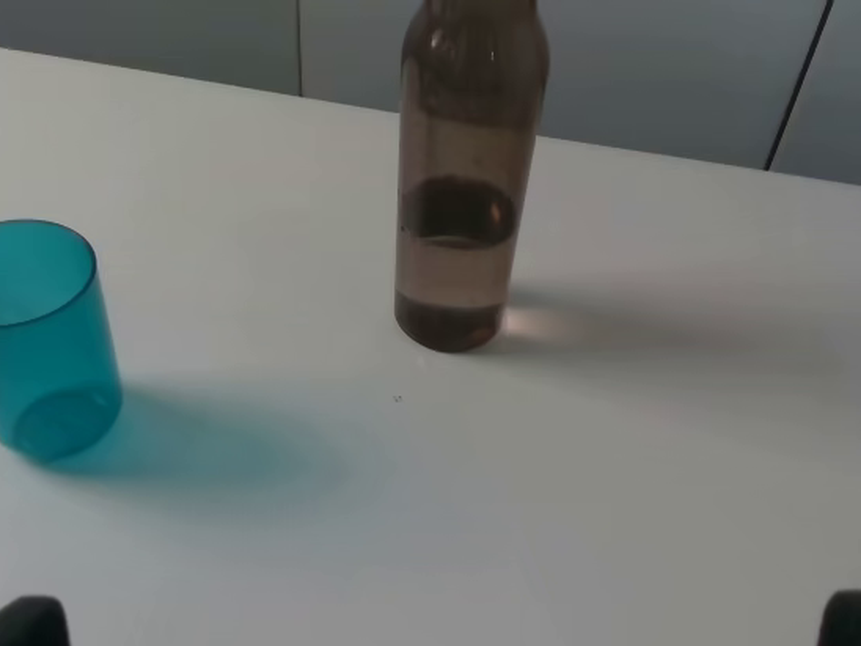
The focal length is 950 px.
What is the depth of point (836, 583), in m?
0.437
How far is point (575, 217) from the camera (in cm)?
60.5
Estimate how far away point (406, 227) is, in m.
0.474
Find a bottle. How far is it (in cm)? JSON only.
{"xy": [475, 54], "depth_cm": 39.2}
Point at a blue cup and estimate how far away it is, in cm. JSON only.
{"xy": [13, 297], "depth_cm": 43.8}
